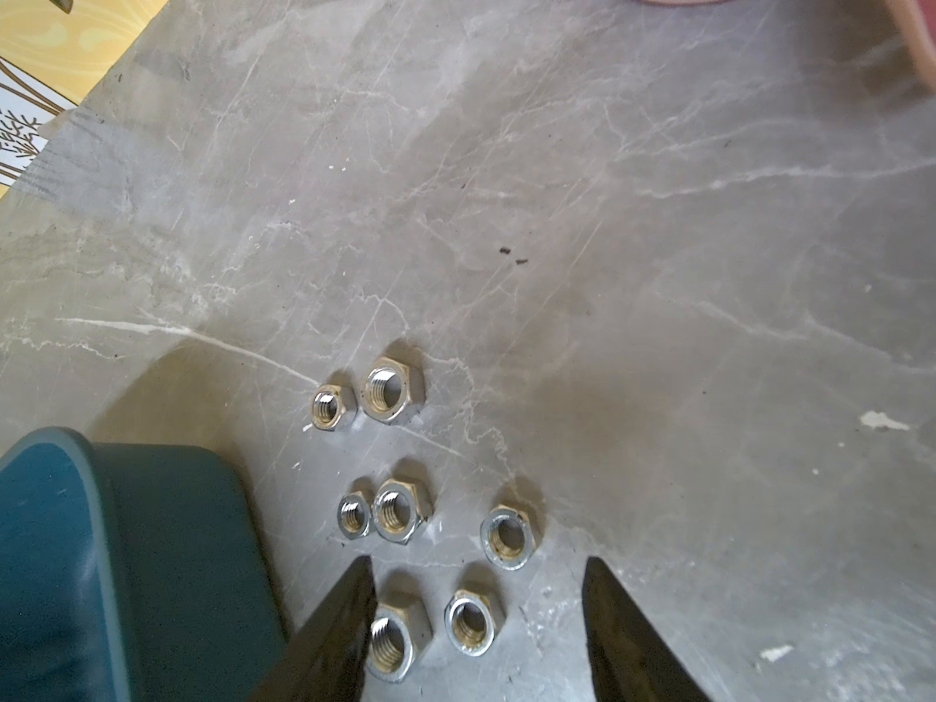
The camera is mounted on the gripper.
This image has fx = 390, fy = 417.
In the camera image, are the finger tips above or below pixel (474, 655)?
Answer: above
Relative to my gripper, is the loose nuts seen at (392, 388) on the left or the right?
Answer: left
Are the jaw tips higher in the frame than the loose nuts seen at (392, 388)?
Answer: no
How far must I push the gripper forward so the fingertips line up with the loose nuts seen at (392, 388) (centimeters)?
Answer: 8.5
